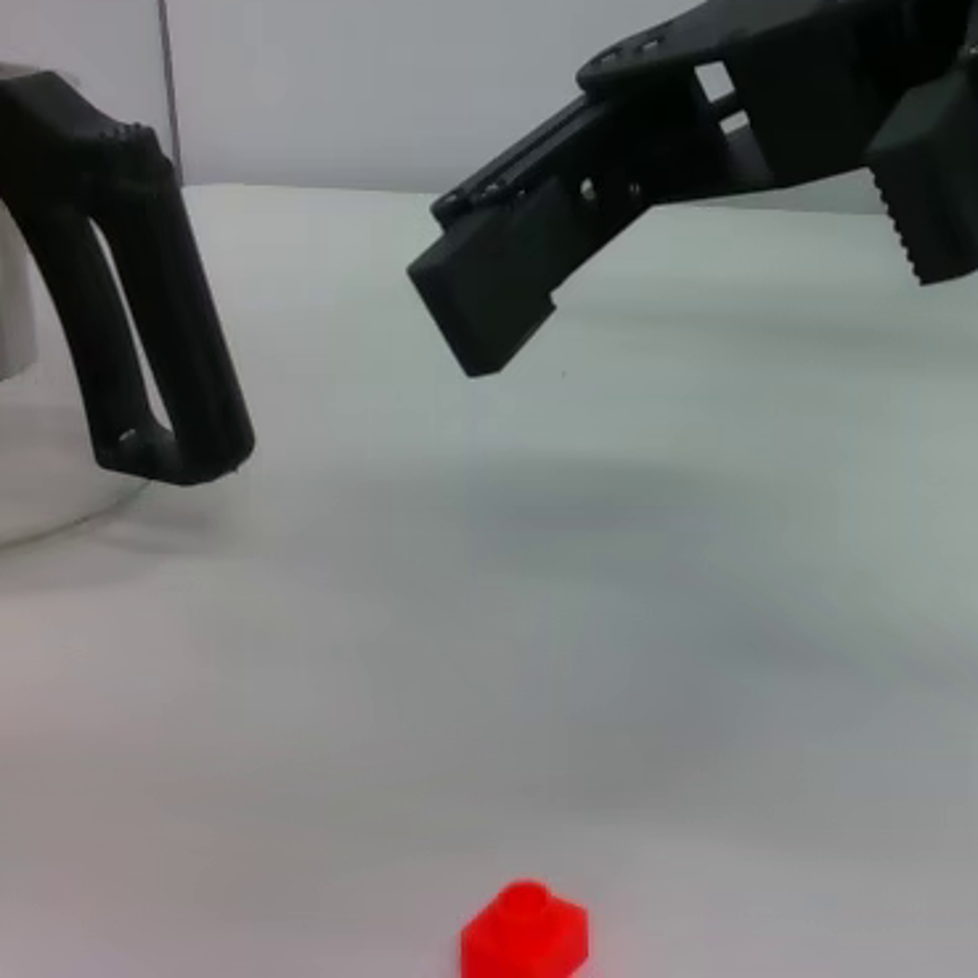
<question>If you stood opposite the camera facing the lens, which side is the black handle at 64,163 on, right or left?
A) right
B) left</question>
<answer>A) right</answer>
<question>Which arrow key, left or right, moves a cursor on this image from the black handle at 64,163 toward the small red block at 528,936?
A) left
B) right</question>
<answer>B) right</answer>
<question>If the image were displayed upside down on a monitor, which of the black handle at 64,163 or the small red block at 528,936 would a viewer see further up the screen?
A) the small red block
B) the black handle</question>
<answer>A) the small red block</answer>
